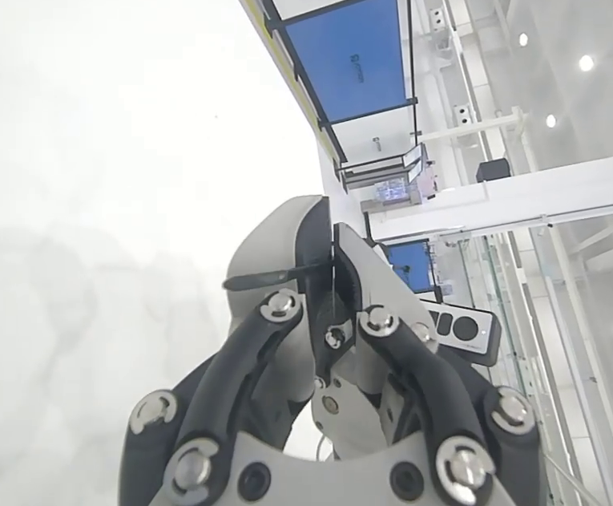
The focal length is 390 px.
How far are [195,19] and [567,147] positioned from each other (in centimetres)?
509.0

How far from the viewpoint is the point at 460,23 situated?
479.5 centimetres

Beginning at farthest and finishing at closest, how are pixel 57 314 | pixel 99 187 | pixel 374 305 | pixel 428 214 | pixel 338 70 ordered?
pixel 428 214 > pixel 338 70 > pixel 99 187 > pixel 57 314 > pixel 374 305

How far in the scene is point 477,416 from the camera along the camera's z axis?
2.86 inches

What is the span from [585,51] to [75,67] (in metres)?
5.147

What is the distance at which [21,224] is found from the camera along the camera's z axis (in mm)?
163

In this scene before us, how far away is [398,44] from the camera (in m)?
2.688

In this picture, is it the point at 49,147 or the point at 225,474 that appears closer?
the point at 225,474

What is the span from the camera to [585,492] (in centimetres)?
448.9

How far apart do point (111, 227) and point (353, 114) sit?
3.657m

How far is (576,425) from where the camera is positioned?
4662mm

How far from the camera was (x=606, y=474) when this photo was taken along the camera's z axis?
162.89 inches

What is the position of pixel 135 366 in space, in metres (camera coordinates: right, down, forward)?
(-0.095, 0.062, 0.212)

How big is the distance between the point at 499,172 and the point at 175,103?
178.36 inches

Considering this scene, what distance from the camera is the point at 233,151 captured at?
0.374 meters

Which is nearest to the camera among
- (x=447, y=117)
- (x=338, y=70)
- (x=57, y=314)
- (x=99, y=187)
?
(x=57, y=314)

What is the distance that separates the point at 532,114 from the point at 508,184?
1510 millimetres

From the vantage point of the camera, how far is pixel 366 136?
12.945 ft

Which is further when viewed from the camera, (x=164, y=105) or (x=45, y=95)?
(x=164, y=105)

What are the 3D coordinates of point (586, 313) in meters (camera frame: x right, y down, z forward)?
(3.631, 0.777, 4.454)

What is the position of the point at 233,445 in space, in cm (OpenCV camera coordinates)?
(-1.3, 3.6, 7.2)

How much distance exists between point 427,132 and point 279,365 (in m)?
5.095
